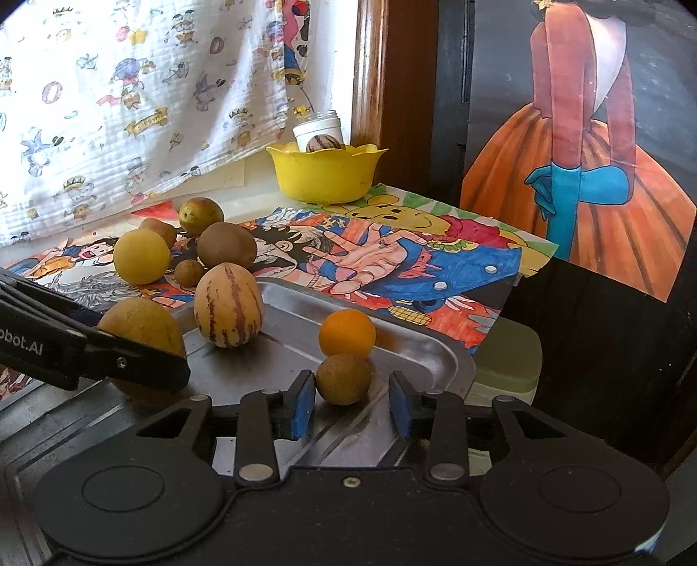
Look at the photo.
The scene depth at the spot at (x=340, y=165) is 47.0cm.
The estimated distance from the spot at (x=523, y=390) to the spot at (x=433, y=184) is 54.5cm.
The range offset of the spot at (x=500, y=349) beyond the spot at (x=365, y=227) is 25.8cm.
Looking through the camera, the spot at (x=279, y=230) is about 42.4cm away.
In this photo, of the spot at (x=523, y=390) and the spot at (x=433, y=184), the one closer to the camera is the spot at (x=523, y=390).
